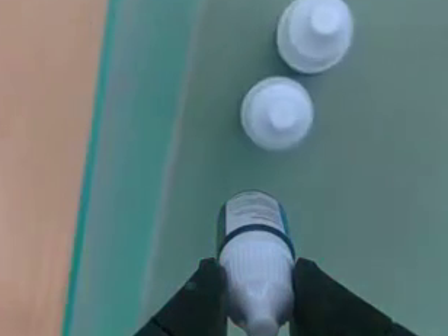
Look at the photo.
Q1. Any idea how wide the white cap at 277,112 is? A rough figure will do. Tell me briefly.
A1. roughly 2 cm

Q2. Work out how far the white cap at 277,112 is from the camera's viewpoint. A rough figure will do. Tell me briefly.
A2. Estimated at 14 cm.

